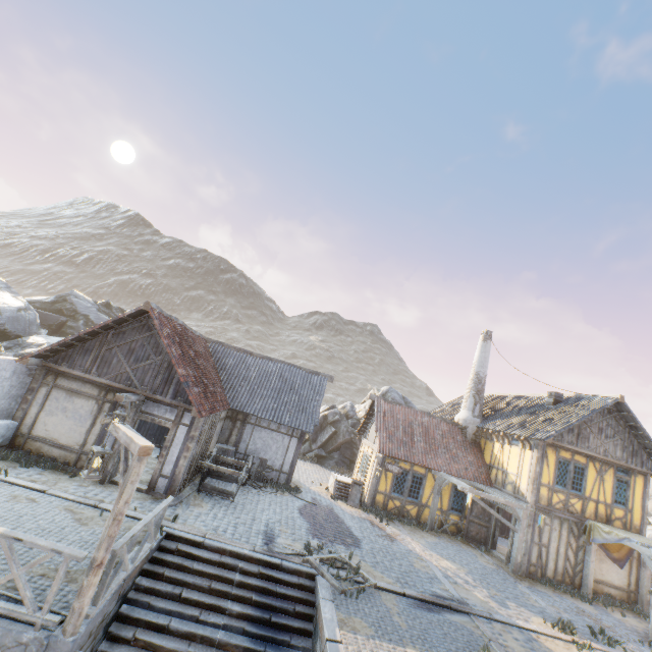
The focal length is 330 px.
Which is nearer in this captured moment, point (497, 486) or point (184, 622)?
point (184, 622)

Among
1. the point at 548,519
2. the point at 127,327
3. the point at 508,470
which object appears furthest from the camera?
the point at 508,470

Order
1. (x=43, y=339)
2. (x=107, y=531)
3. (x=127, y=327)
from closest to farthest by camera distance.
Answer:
(x=107, y=531), (x=127, y=327), (x=43, y=339)

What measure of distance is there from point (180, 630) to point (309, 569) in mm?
3395

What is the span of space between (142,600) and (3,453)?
6720 mm

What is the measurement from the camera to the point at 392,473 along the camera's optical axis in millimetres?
16906

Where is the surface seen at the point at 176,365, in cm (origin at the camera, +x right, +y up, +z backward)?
(-500, -131, -1091)

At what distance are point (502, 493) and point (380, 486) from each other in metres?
5.94

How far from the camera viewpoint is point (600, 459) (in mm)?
15609

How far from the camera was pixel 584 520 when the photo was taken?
14977 mm

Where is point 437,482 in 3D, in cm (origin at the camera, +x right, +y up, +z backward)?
(592, -830, -1730)

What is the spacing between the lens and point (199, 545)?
9008 millimetres

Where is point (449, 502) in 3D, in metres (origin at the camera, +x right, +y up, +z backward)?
(6.61, -9.45, -17.42)

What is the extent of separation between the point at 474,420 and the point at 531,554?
697 centimetres

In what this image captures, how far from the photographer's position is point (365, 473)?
18.7 metres

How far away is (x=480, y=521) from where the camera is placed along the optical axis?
16.9m

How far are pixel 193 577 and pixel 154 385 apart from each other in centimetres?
588

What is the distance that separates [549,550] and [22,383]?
2220 centimetres

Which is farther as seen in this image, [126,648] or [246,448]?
[246,448]

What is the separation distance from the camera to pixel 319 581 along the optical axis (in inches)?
352

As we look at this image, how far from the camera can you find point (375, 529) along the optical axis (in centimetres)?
1441

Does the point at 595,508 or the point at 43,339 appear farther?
the point at 43,339

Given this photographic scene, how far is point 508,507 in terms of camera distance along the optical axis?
1605 cm
